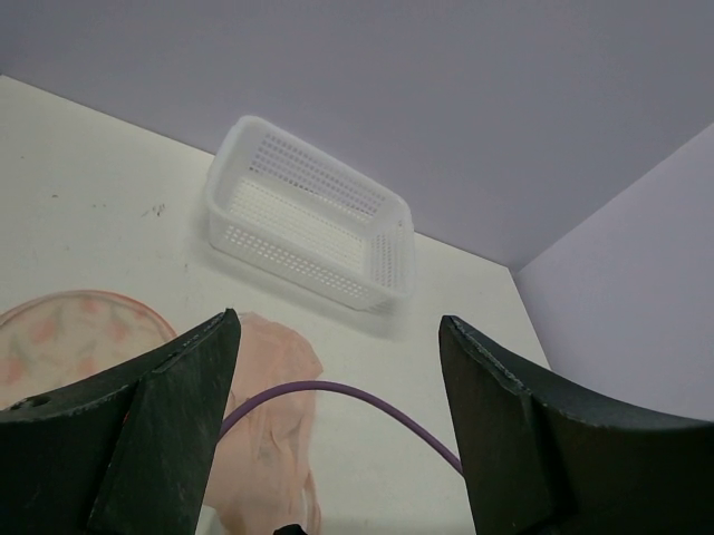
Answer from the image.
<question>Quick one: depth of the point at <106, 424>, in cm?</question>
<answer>7.2 centimeters</answer>
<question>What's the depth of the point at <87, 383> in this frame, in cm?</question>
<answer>8.7 centimeters</answer>
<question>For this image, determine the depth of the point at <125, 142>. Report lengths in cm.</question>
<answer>69.0 centimeters</answer>
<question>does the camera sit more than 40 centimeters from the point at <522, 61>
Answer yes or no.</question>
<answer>yes</answer>
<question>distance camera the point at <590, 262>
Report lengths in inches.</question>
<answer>39.3 inches</answer>
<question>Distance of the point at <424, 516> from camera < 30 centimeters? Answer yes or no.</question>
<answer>no</answer>
